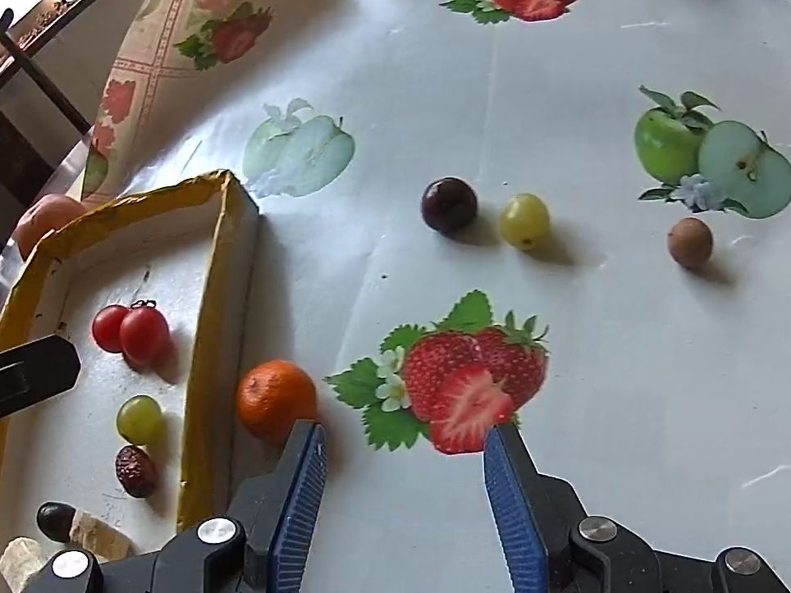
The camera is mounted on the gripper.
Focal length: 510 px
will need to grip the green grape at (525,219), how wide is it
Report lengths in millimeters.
25 mm
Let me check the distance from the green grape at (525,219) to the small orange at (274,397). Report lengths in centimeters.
13.3 cm
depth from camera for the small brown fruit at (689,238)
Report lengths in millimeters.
189 mm
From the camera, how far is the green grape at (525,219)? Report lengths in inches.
8.6 in
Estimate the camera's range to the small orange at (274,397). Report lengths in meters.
0.198 m
